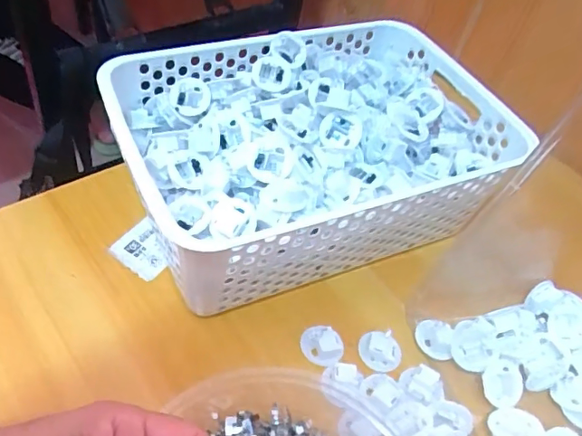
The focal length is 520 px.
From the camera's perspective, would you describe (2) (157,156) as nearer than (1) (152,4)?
Yes

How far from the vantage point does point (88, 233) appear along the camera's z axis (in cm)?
43.0

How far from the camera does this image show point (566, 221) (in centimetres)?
47.4

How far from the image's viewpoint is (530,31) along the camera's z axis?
24.09 inches

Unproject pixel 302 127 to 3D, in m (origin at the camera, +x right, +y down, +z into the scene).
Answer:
(0.009, -0.068, 0.395)

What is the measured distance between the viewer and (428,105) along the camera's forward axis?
479 mm

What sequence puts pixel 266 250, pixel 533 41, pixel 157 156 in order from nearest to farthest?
pixel 266 250 → pixel 157 156 → pixel 533 41

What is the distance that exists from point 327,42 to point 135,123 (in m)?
0.20

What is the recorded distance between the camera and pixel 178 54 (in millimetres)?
429

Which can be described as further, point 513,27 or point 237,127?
point 513,27

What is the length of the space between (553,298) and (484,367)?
9.2cm

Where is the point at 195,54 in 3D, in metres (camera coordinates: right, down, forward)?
(-0.081, -0.138, 0.436)

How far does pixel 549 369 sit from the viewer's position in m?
0.40

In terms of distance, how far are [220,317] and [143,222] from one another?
4.40 inches

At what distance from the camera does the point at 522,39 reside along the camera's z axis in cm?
62.2

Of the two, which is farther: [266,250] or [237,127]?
[237,127]

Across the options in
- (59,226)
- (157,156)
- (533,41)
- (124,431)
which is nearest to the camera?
(124,431)

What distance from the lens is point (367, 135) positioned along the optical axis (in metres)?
0.44

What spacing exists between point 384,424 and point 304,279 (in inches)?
4.72

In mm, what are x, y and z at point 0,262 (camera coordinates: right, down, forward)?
(-233, 36, 402)

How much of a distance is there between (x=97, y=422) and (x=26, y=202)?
27.3cm

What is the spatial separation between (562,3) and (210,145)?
16.98 inches

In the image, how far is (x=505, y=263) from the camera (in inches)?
17.89
